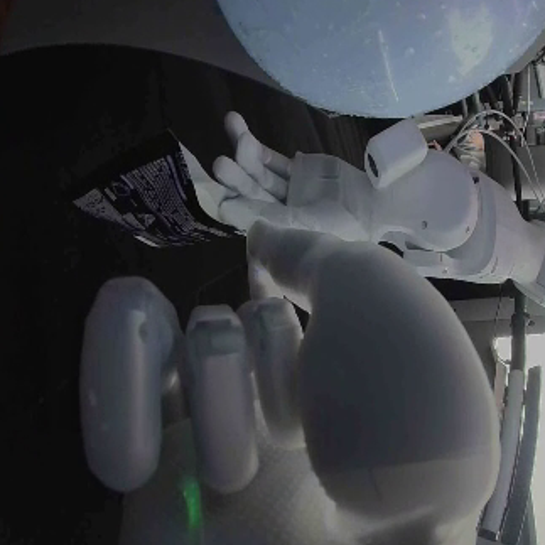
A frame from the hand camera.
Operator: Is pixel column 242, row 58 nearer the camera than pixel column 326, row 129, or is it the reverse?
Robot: pixel column 242, row 58
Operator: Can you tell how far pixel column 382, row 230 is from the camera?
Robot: 0.196 m
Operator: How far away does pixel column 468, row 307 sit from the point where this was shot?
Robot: 2.011 m
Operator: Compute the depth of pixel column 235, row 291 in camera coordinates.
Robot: 0.766 m
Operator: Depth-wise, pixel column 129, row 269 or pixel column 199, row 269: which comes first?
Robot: pixel column 129, row 269
